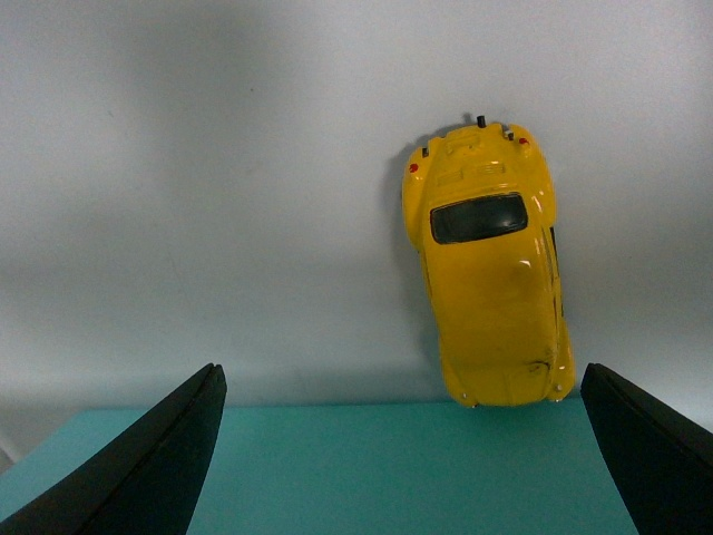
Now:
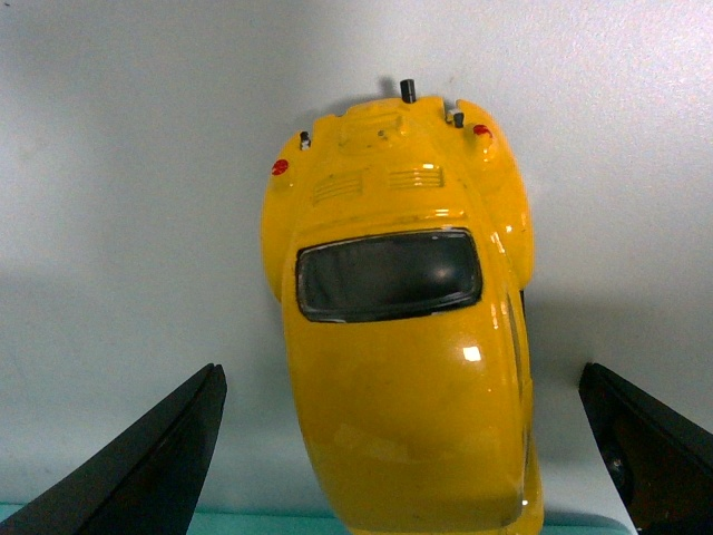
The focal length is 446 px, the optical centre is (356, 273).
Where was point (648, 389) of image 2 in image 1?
[630, 290]
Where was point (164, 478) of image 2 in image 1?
on the gripper
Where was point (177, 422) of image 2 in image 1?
on the gripper
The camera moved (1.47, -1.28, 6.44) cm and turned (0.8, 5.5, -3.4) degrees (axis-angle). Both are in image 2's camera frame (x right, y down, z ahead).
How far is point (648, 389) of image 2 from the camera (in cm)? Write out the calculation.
In image 1: (630, 290)
Lens distortion: small
Corrected for the turn = (630, 290) rotated by (-0.8, -5.5, 3.4) degrees = (573, 309)
Shift in y = 309 - 389 = -80 px
Pixels from centre = 309 - 273 = 36 px
Depth = (focal length · move down - pixels from centre · move ahead) / shift = (446 · (-1.28) - 36 · 6.44) / (-80) = (-570.88 - 231.84) / (-80) = -802.72 / (-80) = 10.0 cm
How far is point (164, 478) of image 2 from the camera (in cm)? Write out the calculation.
In image 1: it moves with the camera, so can't triangulate
Depth ≈ 7.4 cm
